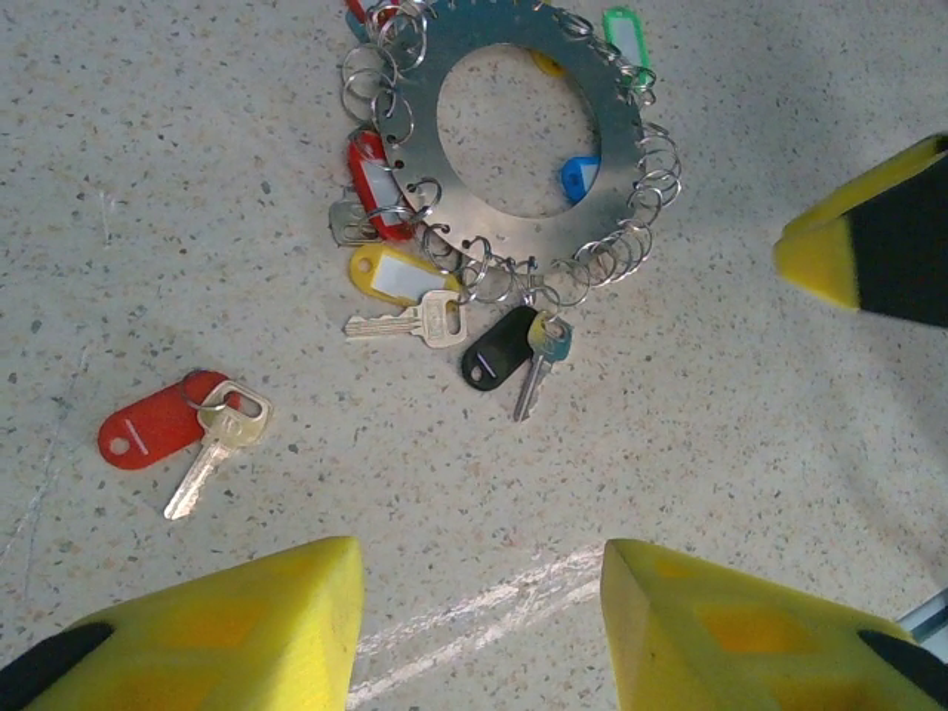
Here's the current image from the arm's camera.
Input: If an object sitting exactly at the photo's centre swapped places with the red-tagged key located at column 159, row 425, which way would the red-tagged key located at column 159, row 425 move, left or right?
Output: right
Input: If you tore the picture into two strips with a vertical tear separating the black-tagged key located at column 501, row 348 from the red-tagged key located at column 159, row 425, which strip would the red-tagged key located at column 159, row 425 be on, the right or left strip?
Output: left
